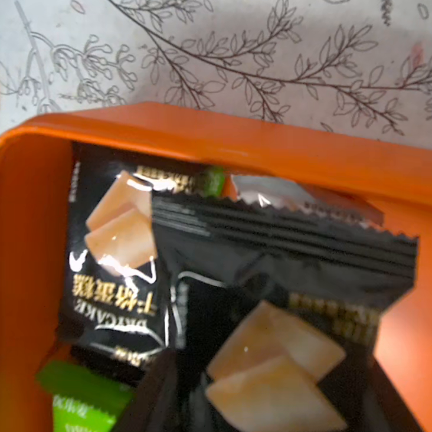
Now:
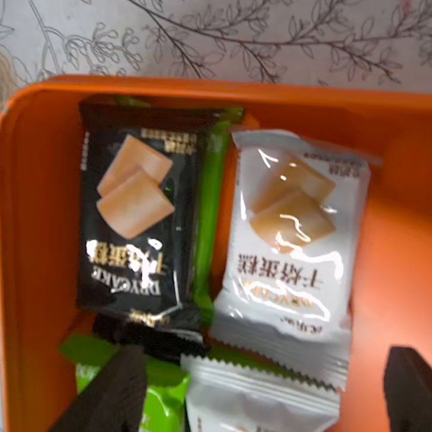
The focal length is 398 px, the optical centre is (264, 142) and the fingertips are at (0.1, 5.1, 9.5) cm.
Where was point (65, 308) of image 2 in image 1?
[44, 334]
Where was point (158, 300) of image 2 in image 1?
[144, 339]
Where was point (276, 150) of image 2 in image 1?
[276, 196]
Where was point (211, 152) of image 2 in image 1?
[208, 190]
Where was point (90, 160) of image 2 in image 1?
[79, 191]
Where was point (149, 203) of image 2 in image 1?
[140, 242]
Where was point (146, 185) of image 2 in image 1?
[139, 223]
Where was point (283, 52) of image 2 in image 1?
[287, 89]
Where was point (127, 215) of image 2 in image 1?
[116, 251]
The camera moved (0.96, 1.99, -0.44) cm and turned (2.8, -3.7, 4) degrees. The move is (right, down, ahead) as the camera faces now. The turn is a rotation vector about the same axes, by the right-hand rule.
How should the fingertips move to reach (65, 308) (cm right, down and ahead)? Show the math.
Same point in image 1: (44, 334)
Lens distortion: small
Without the rotation = (44, 334) rotated by (-2.8, 3.7, -4) degrees = (86, 366)
Shift in y = 366 − 308 = 58 px
Pixels from centre = 366 − 142 = 224 px
Depth = (focal length × move down − pixels from centre × move ahead) ÷ shift = (398 × 1.99 − 224 × (-0.44)) ÷ 58 = (792.02 − (-98.56)) ÷ 58 = 890.58 ÷ 58 = 15.4 cm
Right of the camera ≈ -7.7 cm
Down from the camera ≈ 6.0 cm
From the fingertips = (right, down, depth) − fingertips = (-7.7, 6.0, 15.4) − (0.1, 5.1, 9.5) = (-7.8, 0.9, 5.9) cm
Would the fingertips close on that exact spot? no
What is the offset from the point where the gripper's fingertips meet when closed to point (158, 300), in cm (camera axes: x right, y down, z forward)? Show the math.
Same point in image 1: (144, 339)
Lens distortion: small
Without the rotation = (144, 339) rotated by (-2.8, 3.7, -4) degrees = (184, 368)
Shift in y = 368 − 300 = 68 px
Pixels from centre = 368 − 142 = 226 px
Depth = (focal length × move down − pixels from centre × move ahead) ÷ shift = (398 × 1.99 − 226 × (-0.44)) ÷ 68 = (792.02 − (-99.44)) ÷ 68 = 891.46 ÷ 68 = 13.1 cm
Right of the camera ≈ -3.5 cm
Down from the camera ≈ 4.8 cm
From the fingertips = (right, down, depth) − fingertips = (-3.5, 4.8, 13.1) − (0.1, 5.1, 9.5) = (-3.6, -0.3, 3.6) cm
Would the fingertips close on that exact spot? no
